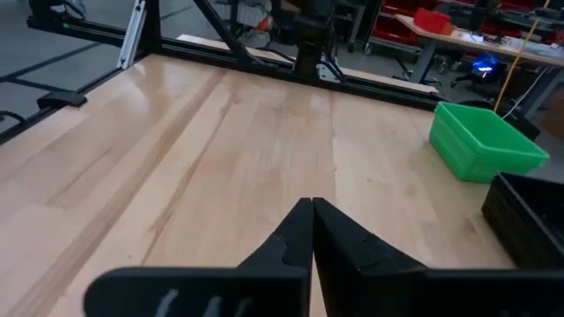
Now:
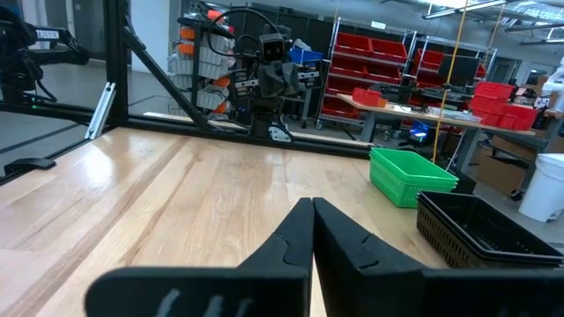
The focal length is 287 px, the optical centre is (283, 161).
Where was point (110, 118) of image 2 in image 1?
[142, 44]
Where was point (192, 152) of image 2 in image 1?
[229, 91]
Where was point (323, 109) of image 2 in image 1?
[376, 31]
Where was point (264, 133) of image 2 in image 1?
[311, 70]
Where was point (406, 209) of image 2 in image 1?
[469, 182]
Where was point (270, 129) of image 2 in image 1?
[318, 67]
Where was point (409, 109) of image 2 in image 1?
[480, 39]
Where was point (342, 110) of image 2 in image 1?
[397, 34]
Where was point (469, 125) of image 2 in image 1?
[554, 63]
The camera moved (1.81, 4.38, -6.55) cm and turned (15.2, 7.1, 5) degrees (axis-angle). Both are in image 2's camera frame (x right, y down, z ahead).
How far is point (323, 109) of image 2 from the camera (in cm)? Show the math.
In image 1: (376, 31)
Lens distortion: small
Without the rotation = (376, 31) rotated by (-15.2, -7.1, -5) degrees = (325, 112)
Disparity in y = 112 - 109 = 3 px, too small to triangulate
Depth by eye ≈ 481.8 cm
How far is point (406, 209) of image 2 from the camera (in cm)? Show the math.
In image 1: (469, 182)
Lens distortion: small
Without the rotation = (469, 182) rotated by (-15.2, -7.1, -5) degrees = (434, 243)
Disparity in y = 243 - 209 = 34 px
Pixels from centre = 243 - 161 = 82 px
Depth = (focal length * move down - pixels from centre * move ahead) / disparity = (287 * 4.38 - 82 * (-6.55)) / 34 = (1257.06 - (-537.1)) / 34 = 1794.16 / 34 = 52.8 cm
